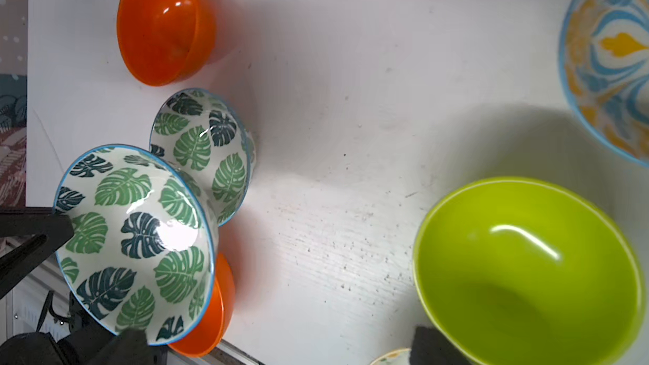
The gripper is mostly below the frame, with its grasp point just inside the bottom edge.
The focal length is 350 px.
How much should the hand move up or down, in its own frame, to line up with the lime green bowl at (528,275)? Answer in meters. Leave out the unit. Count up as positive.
-0.090
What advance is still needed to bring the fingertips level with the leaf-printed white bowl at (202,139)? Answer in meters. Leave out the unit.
0.191
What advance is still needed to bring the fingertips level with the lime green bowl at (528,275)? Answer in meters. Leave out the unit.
0.115
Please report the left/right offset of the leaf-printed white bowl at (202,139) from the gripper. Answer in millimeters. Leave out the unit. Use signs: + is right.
-62
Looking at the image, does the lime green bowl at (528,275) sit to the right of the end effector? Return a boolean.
True
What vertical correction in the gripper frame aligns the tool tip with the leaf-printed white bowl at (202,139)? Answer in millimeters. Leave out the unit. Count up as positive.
-33
